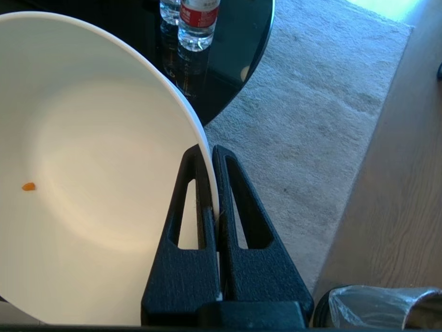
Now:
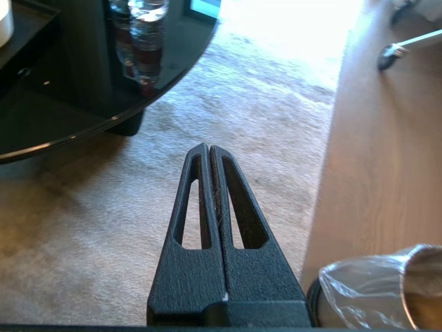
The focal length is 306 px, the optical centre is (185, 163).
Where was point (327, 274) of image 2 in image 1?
[337, 297]
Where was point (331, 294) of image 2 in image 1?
[336, 317]
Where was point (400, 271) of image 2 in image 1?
[406, 312]
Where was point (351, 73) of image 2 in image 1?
[404, 81]
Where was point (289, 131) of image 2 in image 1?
[326, 141]
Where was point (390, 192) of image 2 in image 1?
[422, 215]
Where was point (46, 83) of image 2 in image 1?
hidden
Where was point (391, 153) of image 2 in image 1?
[432, 173]
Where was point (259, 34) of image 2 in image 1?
[310, 31]
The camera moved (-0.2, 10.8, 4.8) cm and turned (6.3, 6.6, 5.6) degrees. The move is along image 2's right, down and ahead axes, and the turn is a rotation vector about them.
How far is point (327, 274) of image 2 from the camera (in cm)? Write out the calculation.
In image 1: (337, 297)
Lens distortion: small
Without the rotation = (337, 297) rotated by (-6.3, -6.6, -5.6) degrees = (316, 317)
Parallax in y = 317 − 274 = 43 px
Pixels from centre = 317 − 163 = 154 px
Depth = (focal length × move down − pixels from centre × move ahead) / parallax = (306 × 10.8 − 154 × 4.8) / 43 = (3304.8 − 739.2) / 43 = 2565.6 / 43 = 59.7 cm
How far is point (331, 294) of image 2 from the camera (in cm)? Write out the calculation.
In image 1: (336, 317)
Lens distortion: small
Without the rotation = (336, 317) rotated by (-6.3, -6.6, -5.6) degrees = (318, 338)
Parallax in y = 338 − 294 = 44 px
Pixels from centre = 338 − 163 = 175 px
Depth = (focal length × move down − pixels from centre × move ahead) / parallax = (306 × 10.8 − 175 × 4.8) / 44 = (3304.8 − 840) / 44 = 2464.8 / 44 = 56.0 cm
